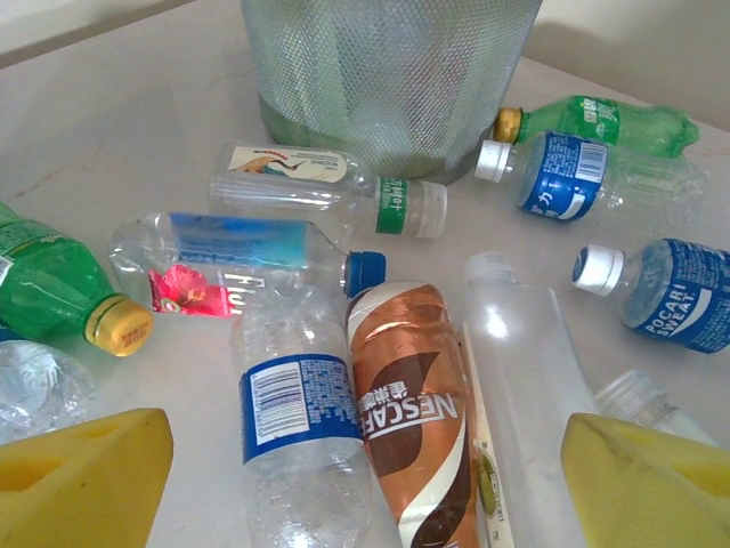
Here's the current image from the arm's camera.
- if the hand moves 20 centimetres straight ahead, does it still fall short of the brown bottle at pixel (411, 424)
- No.
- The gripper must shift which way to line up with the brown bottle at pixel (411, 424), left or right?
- Right.
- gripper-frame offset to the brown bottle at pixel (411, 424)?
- 1.9 centimetres right, 7.7 centimetres down and 7.9 centimetres forward.
